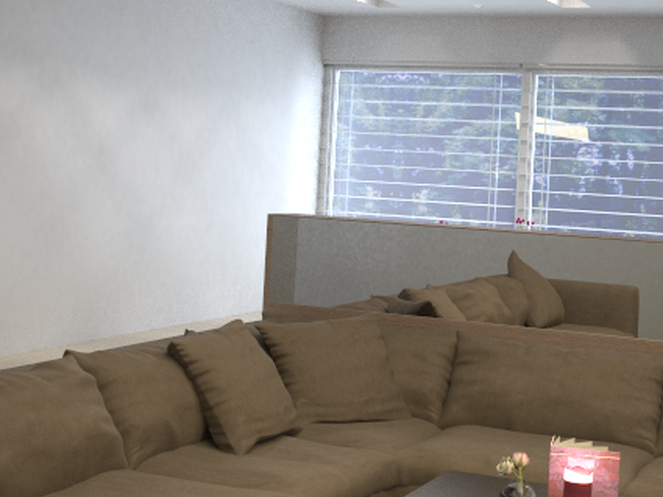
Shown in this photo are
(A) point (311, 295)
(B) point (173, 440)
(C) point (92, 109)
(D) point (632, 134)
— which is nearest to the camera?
(B) point (173, 440)

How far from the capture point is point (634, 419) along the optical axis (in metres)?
4.27

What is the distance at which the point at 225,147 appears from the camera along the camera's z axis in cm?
1037

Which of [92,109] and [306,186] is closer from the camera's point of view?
[92,109]

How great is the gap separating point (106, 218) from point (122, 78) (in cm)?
92

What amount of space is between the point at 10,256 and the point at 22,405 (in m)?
4.88

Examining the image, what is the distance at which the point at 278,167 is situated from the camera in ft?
37.0

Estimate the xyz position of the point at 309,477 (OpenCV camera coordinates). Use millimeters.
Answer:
(-58, 586, 3604)

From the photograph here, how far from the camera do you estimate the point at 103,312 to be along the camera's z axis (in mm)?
8931

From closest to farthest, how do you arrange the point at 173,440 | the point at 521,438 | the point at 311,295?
the point at 173,440 → the point at 521,438 → the point at 311,295

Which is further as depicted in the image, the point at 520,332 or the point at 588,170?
the point at 588,170

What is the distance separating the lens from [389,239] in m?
4.92

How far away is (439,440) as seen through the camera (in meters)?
4.18

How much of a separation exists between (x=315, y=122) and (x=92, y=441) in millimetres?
8738

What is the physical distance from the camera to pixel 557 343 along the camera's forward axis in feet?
15.4

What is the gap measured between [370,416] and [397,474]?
0.39 m

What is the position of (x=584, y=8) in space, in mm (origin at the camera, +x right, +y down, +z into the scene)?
(1931, -1841, 10551)

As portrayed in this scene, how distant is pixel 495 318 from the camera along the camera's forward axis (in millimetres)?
4782

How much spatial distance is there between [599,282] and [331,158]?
756 cm

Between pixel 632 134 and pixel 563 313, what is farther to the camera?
pixel 632 134

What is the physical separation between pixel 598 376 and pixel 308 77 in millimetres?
7666

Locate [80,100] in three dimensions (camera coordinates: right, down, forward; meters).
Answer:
(-1.56, -0.92, 8.46)

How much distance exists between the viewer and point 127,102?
29.5 feet
